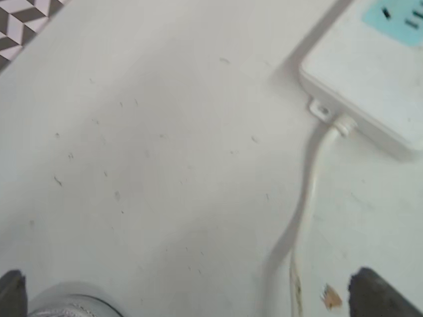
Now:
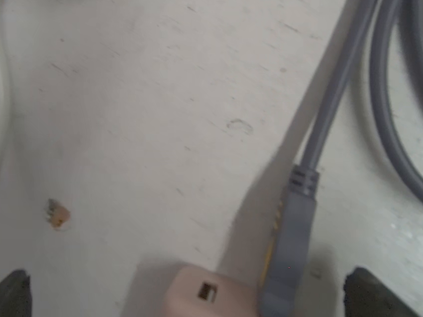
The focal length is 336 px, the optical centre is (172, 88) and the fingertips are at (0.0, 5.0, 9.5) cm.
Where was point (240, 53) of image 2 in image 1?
out of view
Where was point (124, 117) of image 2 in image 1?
[406, 255]
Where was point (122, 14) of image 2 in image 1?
[418, 184]
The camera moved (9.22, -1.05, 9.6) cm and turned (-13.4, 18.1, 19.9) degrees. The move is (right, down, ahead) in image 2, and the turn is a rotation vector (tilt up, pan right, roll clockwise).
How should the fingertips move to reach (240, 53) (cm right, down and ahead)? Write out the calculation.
In image 1: out of view, so can't triangulate
Depth: about 11.4 cm
Right of the camera = (x - centre x) * depth / focal length = (240 - 172) * 11.4 / 336 = 2.3 cm
Down from the camera = (y - centre y) * depth / focal length = (53 - 88) * 11.4 / 336 = -1.2 cm
Offset = (right, down, depth) - fingertips = (2.3, -1.2, 11.4) - (0.0, 5.0, 9.5) = (2.3, -6.2, 1.9) cm
Would closing now pinch that exact spot? no
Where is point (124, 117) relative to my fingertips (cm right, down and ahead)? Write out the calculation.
In image 1: (406, 255)
Lens distortion: small
Corrected for the turn = (406, 255) rotated by (13.4, -18.1, -19.9) degrees = (287, 96)
Shift in x = 287 - 124 = 163 px
Pixels from centre = 287 - 172 = 115 px
Depth = (focal length * move right - pixels from centre * move ahead) / shift = (336 * 9.22 - 115 * 9.6) / 163 = (3097.92 - 1104) / 163 = 1993.92 / 163 = 12.2 cm
Right of the camera = (x - centre x) * depth / focal length = (124 - 172) * 12.2 / 336 = -1.7 cm
Down from the camera = (y - centre y) * depth / focal length = (117 - 88) * 12.2 / 336 = 1.1 cm
Offset = (right, down, depth) - fingertips = (-1.7, 1.1, 12.2) - (0.0, 5.0, 9.5) = (-1.7, -3.9, 2.7) cm
Would closing now pinch that exact spot? no
